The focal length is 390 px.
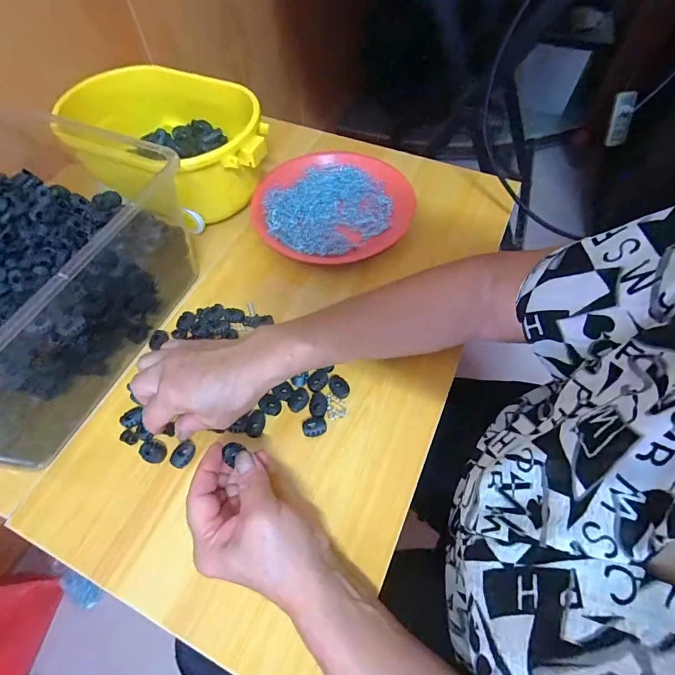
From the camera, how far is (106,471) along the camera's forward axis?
341 mm

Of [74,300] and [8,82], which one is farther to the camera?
[8,82]

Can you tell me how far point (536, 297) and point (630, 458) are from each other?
121mm

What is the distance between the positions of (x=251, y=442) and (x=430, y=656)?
0.20m

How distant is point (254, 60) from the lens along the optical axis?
3.336 ft

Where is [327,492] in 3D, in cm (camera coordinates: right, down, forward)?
(-0.8, 13.0, 33.1)

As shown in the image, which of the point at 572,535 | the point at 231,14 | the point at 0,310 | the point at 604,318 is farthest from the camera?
the point at 231,14

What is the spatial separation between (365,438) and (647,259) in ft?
0.78

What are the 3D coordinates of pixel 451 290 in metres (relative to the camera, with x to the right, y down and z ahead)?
(0.097, -0.040, 0.333)

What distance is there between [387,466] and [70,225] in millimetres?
391

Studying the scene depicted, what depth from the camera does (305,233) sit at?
0.47 m

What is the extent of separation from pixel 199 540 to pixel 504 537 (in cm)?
19.6

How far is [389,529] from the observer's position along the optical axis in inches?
12.43

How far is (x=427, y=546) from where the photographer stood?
0.43 meters

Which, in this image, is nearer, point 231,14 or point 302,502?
point 302,502

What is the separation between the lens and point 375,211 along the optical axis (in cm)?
49.4

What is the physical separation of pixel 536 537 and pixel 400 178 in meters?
0.42

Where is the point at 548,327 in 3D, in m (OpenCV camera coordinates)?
(0.150, -0.007, 0.279)

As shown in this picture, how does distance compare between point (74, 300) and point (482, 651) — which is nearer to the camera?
point (482, 651)

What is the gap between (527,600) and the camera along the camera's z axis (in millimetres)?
215

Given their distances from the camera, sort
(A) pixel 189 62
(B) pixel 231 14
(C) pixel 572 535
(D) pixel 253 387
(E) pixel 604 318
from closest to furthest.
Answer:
(C) pixel 572 535 < (E) pixel 604 318 < (D) pixel 253 387 < (B) pixel 231 14 < (A) pixel 189 62

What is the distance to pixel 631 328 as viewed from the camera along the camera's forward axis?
0.23 meters

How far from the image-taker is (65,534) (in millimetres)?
317
